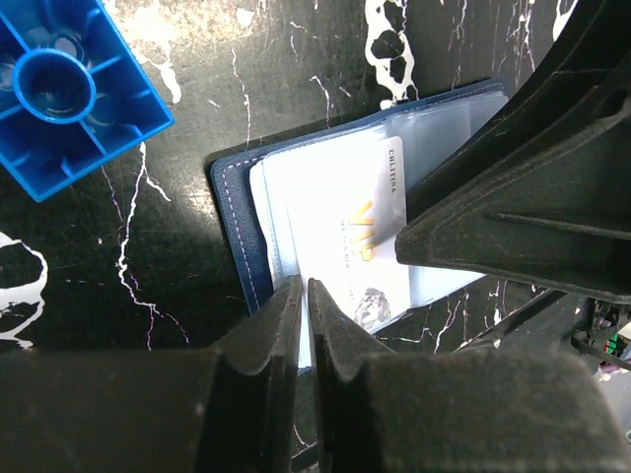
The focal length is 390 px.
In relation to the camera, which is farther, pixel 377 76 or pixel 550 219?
pixel 377 76

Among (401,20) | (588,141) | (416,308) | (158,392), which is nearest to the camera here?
(158,392)

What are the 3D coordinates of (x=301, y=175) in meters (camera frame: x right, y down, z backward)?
(-0.003, -0.024, -0.145)

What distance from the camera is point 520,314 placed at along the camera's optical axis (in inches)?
11.15

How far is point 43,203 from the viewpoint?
11.1 centimetres

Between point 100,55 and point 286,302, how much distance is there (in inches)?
3.16

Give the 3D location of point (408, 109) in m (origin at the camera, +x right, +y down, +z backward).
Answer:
(0.044, -0.057, -0.169)

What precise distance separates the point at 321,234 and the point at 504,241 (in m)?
0.068

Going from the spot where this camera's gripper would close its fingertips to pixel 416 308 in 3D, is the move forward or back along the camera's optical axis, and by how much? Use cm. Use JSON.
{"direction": "forward", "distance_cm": 6.4}

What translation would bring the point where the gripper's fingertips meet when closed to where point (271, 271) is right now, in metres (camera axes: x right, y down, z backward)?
(-0.013, -0.006, -0.004)

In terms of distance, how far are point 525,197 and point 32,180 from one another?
5.47 inches

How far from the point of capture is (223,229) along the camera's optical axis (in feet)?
0.466

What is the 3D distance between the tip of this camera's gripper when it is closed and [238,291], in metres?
0.026

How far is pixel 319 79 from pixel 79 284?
0.361 ft

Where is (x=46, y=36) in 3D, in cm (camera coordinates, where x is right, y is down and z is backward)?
(-6.7, -5.2, -9.7)

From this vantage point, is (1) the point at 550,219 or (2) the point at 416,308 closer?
(1) the point at 550,219

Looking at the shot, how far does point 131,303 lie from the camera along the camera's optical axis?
5.19 inches

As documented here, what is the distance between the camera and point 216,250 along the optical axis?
14.3 cm

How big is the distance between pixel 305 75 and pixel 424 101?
62 mm

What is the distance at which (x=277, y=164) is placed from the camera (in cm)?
14.0

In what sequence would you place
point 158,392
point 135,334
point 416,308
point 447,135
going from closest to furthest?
1. point 158,392
2. point 135,334
3. point 447,135
4. point 416,308

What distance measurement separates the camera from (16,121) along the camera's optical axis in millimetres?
80

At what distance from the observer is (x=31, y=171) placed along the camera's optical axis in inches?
3.05

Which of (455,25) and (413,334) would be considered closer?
(455,25)

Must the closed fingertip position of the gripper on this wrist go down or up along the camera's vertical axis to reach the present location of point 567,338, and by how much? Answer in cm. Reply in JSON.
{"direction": "down", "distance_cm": 7.0}

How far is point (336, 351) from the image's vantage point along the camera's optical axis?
0.078 m

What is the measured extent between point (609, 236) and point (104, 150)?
0.478ft
